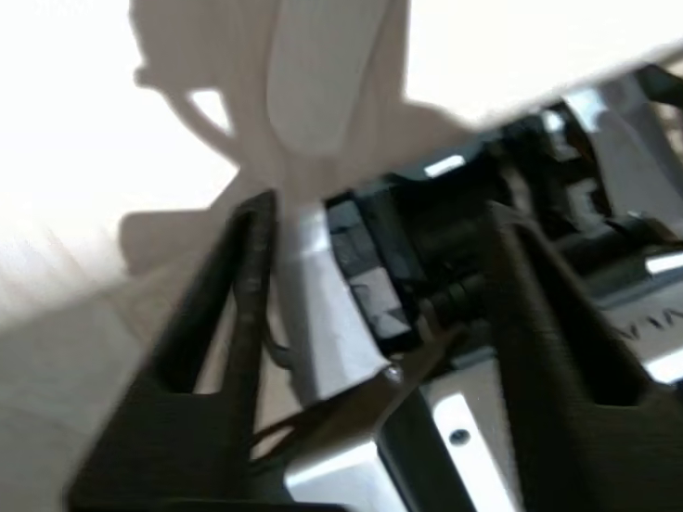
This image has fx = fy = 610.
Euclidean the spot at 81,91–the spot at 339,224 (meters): 0.58
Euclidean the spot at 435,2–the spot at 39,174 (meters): 0.11
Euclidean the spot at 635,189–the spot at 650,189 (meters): 0.02
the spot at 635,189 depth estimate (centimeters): 70
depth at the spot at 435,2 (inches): 6
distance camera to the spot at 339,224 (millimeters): 725
